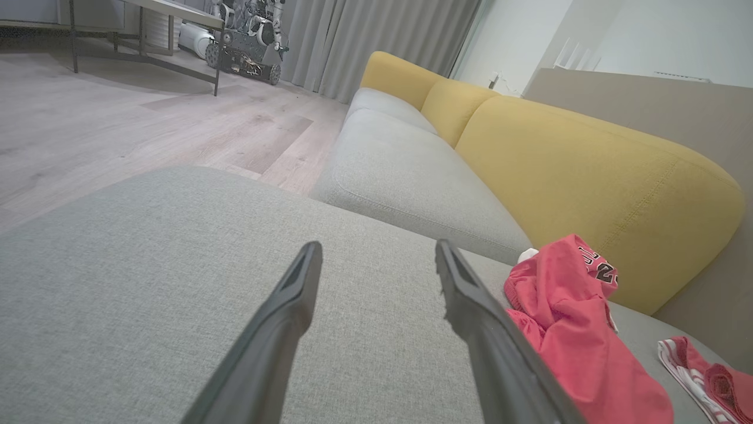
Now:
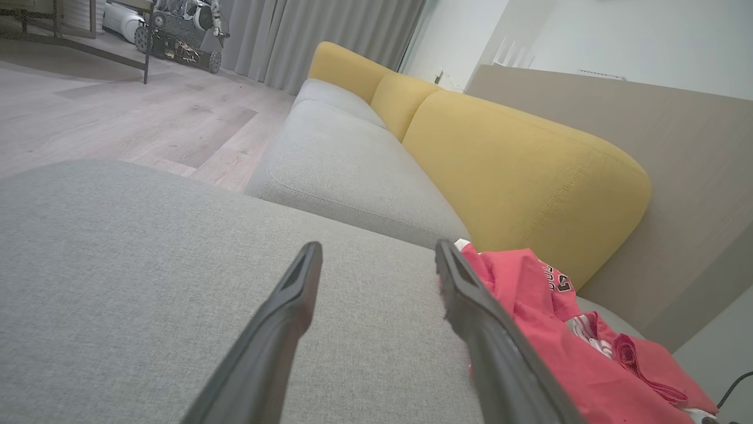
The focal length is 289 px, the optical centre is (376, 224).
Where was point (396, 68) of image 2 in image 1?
[447, 74]
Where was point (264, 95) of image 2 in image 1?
[318, 104]
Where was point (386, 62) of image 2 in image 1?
[437, 68]
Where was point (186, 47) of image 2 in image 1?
[249, 61]
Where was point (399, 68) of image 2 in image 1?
[450, 73]
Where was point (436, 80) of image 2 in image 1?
[491, 85]
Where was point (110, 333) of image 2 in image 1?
[225, 326]
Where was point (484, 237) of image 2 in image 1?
hidden
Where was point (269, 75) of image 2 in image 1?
[323, 85]
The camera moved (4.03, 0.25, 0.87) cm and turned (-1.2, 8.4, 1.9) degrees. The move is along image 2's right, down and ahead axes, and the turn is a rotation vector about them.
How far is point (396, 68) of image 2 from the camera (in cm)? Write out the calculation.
Match in image 1: (447, 74)
Lens distortion: small
Without the rotation = (447, 74) rotated by (1.2, -8.4, -1.9) degrees = (399, 68)
Disparity in x = 399 - 396 = 3 px, too small to triangulate
Depth ≈ 343.9 cm
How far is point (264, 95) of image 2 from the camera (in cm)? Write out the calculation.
Match in image 1: (318, 104)
Lens distortion: small
Without the rotation = (318, 104) rotated by (1.2, -8.4, -1.9) degrees = (267, 94)
Disparity in x = 267 - 264 = 3 px, too small to triangulate
Depth ≈ 273.5 cm
